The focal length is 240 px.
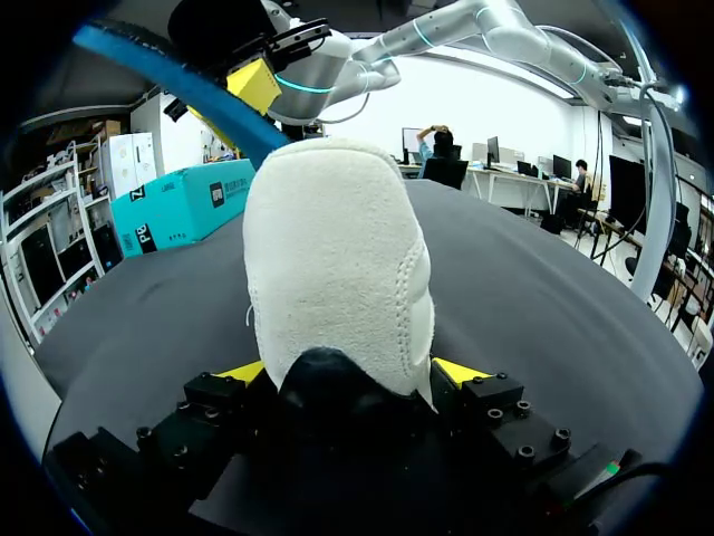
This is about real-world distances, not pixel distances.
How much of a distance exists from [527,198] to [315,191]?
4.559 m

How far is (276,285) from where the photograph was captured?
68 mm

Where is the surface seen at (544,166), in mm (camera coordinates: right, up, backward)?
(3376, 1897, -2846)

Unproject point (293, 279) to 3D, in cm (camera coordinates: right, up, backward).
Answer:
(-1.8, -0.2, -6.7)

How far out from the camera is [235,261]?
0.294 m

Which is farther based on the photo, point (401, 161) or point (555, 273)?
point (401, 161)

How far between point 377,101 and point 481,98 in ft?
5.522

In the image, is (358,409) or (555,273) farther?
(555,273)

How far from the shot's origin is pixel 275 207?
66mm

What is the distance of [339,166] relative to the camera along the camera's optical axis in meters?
0.063

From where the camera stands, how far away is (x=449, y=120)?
267.8 centimetres

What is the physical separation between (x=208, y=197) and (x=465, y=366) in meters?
0.544

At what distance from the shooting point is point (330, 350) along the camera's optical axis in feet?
0.226

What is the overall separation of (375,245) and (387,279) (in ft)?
0.035

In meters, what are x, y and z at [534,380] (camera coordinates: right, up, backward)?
(0.112, -0.067, -0.104)

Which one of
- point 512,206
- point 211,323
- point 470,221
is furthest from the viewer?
point 512,206

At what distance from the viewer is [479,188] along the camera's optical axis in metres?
2.866

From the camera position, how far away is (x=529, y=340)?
0.135m

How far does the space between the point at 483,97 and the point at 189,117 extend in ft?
15.208

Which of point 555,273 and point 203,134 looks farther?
point 203,134

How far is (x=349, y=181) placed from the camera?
2.52 inches

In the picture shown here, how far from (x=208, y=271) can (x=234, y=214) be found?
0.345 m

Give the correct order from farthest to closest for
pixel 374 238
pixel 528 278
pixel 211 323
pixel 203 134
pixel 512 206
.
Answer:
pixel 512 206, pixel 203 134, pixel 528 278, pixel 211 323, pixel 374 238
